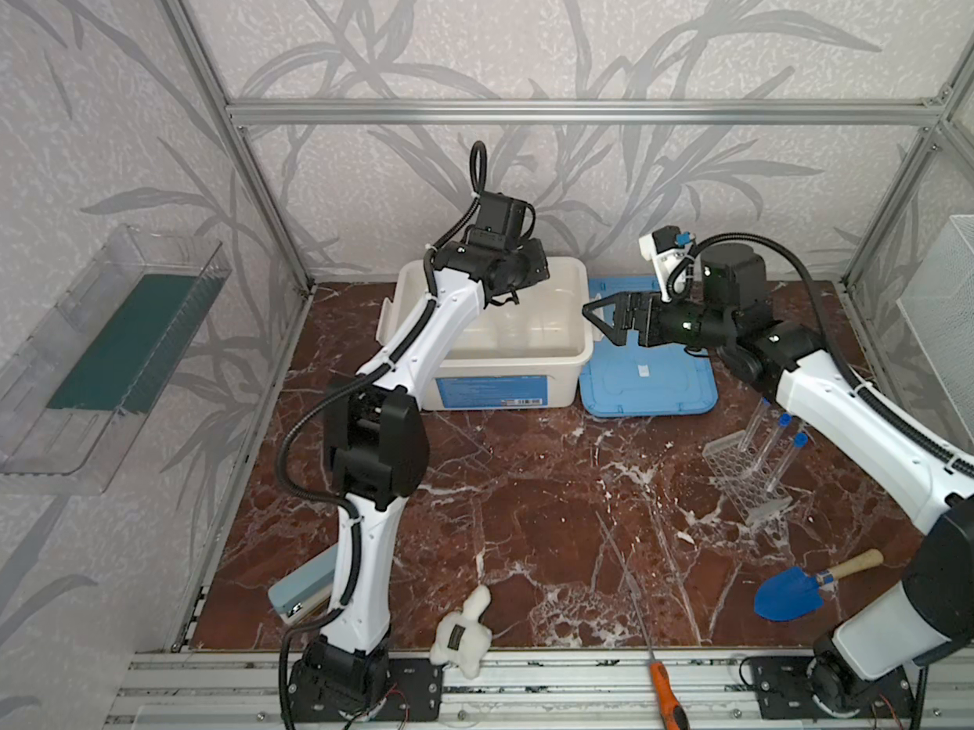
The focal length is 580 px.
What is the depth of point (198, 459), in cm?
92.8
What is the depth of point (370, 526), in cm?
59.9
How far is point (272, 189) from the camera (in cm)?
108.5
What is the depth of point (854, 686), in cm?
64.5
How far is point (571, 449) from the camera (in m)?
0.985
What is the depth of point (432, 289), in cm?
65.5
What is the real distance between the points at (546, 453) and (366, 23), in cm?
73.7
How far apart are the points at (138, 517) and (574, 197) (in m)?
0.869
